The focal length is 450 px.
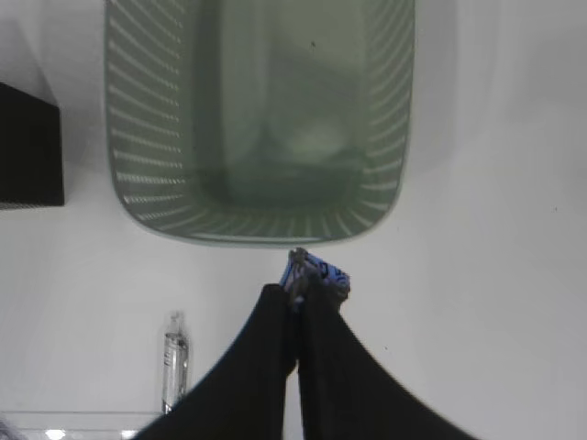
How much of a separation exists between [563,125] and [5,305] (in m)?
0.406

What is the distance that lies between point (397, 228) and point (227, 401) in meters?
0.254

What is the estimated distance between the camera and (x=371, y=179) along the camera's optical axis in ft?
0.928

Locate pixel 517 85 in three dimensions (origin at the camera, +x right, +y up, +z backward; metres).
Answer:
(0.150, 0.079, -0.305)

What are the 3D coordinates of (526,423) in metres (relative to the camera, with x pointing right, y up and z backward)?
(0.152, -0.145, -0.298)

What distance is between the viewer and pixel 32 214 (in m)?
0.326

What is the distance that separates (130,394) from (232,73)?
0.773 feet

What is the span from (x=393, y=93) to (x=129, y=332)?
23.8 centimetres

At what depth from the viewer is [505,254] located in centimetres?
30.3

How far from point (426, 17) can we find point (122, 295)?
286 millimetres

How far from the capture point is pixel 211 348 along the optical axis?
1.030 ft

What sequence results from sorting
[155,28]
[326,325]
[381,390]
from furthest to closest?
[155,28] > [326,325] > [381,390]

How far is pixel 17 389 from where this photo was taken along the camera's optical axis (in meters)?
0.321

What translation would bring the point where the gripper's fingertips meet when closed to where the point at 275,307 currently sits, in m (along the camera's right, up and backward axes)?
(-0.003, 0.002, 0.020)

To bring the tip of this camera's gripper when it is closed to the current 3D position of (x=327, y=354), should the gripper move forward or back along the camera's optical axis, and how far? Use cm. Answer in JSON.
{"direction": "back", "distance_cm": 3.8}

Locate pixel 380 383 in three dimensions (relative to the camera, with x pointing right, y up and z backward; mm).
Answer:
(14, -29, -74)

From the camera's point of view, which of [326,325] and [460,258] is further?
[460,258]

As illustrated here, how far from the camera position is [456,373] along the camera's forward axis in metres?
0.303

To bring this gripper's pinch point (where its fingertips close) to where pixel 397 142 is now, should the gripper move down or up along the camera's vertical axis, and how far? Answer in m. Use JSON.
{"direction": "up", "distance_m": 0.057}

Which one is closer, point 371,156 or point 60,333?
point 371,156

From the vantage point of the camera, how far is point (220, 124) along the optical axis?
31.8 centimetres

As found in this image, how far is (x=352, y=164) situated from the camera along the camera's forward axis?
0.310 m

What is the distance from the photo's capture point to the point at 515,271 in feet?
0.992

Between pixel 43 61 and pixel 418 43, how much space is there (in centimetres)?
26.9

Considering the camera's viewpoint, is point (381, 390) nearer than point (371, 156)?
Yes

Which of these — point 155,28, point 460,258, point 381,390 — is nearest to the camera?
point 381,390

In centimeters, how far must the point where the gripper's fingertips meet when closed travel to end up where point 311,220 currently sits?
17.0
